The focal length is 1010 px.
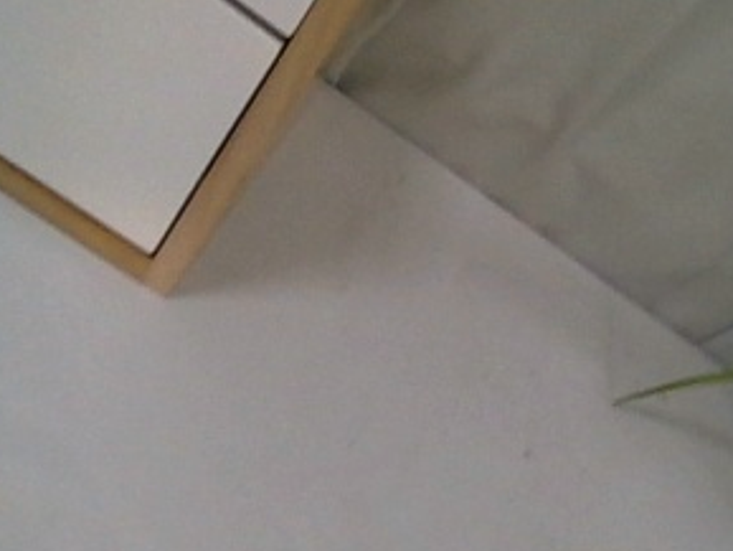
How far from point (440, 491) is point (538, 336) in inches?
6.57

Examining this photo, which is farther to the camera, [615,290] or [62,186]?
[615,290]

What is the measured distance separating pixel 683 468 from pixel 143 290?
312mm

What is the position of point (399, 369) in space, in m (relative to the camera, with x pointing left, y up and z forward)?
(-0.015, -0.043, 0.455)

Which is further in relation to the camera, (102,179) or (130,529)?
(102,179)

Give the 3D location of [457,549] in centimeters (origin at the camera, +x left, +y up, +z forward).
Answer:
(-3.6, -10.8, 38.7)

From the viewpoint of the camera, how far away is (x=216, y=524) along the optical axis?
0.329 metres

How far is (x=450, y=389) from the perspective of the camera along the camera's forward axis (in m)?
0.466

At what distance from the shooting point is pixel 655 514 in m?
0.488

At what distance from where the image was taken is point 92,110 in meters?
0.359

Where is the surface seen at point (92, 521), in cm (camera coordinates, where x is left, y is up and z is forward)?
(8.2, -7.4, 30.3)

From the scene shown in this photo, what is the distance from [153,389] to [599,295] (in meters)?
0.358

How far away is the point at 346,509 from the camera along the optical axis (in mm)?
368

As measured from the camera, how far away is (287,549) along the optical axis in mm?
338

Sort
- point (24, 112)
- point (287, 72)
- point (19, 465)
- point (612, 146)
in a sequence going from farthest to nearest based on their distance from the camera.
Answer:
point (612, 146) > point (24, 112) > point (287, 72) > point (19, 465)

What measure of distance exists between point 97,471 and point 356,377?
13.9 cm

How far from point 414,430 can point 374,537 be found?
0.234 feet

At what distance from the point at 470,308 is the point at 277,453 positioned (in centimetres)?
18.7

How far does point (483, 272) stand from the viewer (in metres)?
0.566

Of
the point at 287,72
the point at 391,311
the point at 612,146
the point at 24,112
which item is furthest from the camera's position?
the point at 612,146

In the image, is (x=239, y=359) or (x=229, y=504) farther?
(x=239, y=359)

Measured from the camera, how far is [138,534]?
309 millimetres

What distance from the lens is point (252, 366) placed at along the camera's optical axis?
395 millimetres
